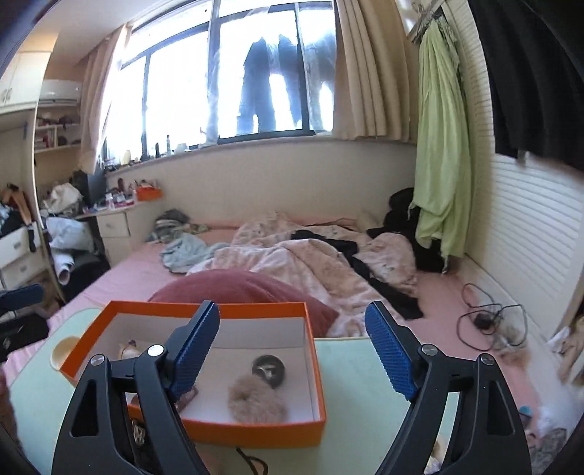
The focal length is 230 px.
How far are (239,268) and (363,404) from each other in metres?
0.550

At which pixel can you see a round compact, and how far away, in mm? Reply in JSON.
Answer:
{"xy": [268, 369], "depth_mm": 198}

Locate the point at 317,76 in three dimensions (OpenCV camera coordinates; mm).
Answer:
(176, -1077, 1135)

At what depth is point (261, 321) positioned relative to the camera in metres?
0.222

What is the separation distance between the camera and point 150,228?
1366mm

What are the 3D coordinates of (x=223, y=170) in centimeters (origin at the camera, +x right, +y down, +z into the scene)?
(-43.5, -48.8, 137.0)

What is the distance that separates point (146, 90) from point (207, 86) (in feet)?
2.166

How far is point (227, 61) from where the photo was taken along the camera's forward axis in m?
1.181

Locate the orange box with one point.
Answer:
(311, 352)

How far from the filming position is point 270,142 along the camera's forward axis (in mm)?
1273

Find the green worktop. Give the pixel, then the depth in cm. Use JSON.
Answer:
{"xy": [365, 373], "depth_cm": 20.0}

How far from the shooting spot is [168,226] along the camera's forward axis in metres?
1.394

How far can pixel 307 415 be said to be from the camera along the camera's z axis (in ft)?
0.517

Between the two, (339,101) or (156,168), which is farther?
(156,168)

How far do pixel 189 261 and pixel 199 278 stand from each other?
71.2 cm

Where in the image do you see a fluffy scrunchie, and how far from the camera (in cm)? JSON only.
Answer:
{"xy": [257, 400], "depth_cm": 15.0}

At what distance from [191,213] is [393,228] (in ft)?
4.343

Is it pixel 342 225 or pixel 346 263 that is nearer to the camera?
pixel 346 263

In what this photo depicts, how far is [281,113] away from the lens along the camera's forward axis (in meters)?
1.324

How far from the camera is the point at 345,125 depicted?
1.101 metres

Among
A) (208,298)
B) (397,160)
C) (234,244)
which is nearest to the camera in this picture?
(208,298)
